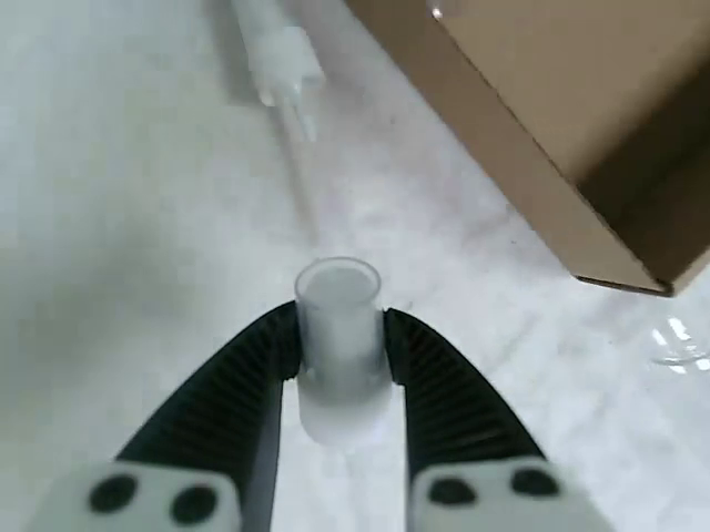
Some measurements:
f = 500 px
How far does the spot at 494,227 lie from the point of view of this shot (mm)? Roughly 201 mm
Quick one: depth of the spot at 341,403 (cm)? Roughly 12.8 cm
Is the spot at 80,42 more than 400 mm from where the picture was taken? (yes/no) No
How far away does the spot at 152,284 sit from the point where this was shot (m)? Roughly 0.183 m
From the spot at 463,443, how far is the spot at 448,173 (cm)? Roughly 12.8 cm
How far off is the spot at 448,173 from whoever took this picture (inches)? Roughly 7.7 in
